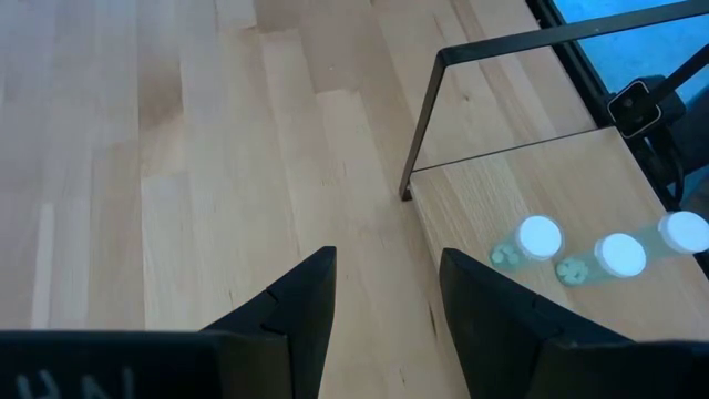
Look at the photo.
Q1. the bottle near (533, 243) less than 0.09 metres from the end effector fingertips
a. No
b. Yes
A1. a

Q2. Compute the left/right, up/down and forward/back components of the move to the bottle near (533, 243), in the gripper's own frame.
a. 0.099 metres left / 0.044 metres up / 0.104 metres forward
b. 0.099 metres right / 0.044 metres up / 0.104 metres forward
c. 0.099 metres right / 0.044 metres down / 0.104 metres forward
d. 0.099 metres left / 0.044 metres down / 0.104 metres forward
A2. c

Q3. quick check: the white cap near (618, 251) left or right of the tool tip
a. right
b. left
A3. a

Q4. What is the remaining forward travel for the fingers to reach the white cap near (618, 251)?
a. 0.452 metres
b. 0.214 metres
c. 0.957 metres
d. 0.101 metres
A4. d

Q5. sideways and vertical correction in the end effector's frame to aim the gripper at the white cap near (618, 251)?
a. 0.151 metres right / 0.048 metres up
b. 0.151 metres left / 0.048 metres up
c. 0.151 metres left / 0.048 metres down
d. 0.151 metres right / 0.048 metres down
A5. d

